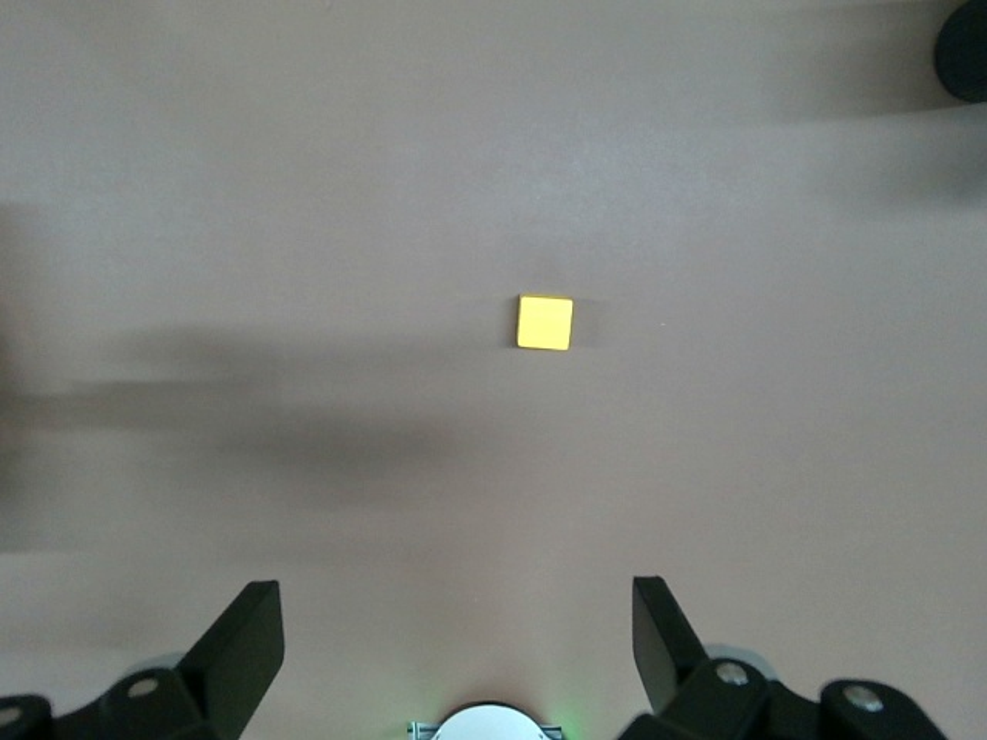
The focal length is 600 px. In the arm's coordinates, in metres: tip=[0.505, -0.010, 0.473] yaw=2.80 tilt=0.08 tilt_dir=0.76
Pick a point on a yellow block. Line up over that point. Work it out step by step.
Yellow block: pixel (543, 315)
Spot straight below the gripper: (498, 346)
Gap right in the picture ~ 0.045 m
Gap up in the picture ~ 0.036 m
Picture right, in the arm's axes = (cos(yaw), sin(yaw)) = (cos(2.80), sin(2.80)) = (-0.942, 0.335)
Picture up, in the arm's axes = (-sin(yaw), cos(yaw)) = (-0.335, -0.942)
Move = gap right * picture right + gap up * picture up = 0.045 * (-0.942, 0.335) + 0.036 * (-0.335, -0.942) = (-0.054, -0.019) m
Goal = tip + move = (0.505, -0.010) + (-0.054, -0.019) = (0.451, -0.029) m
Length of the move = sqrt((-0.054)**2 + (-0.019)**2) = 0.057 m
Lined up already (within 0.02 m)? 0.057 >= 0.02, so no
